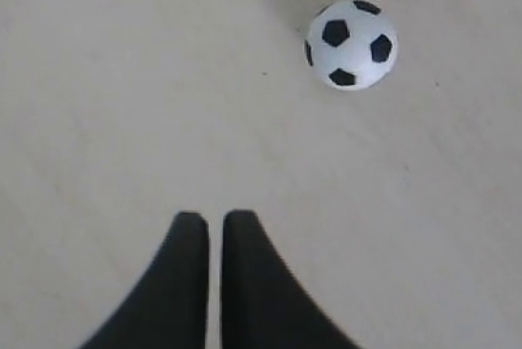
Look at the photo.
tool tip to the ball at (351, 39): 5.3 inches
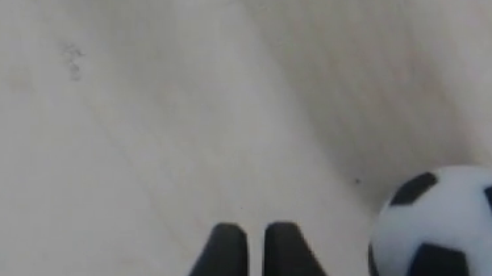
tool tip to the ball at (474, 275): 1.5 inches
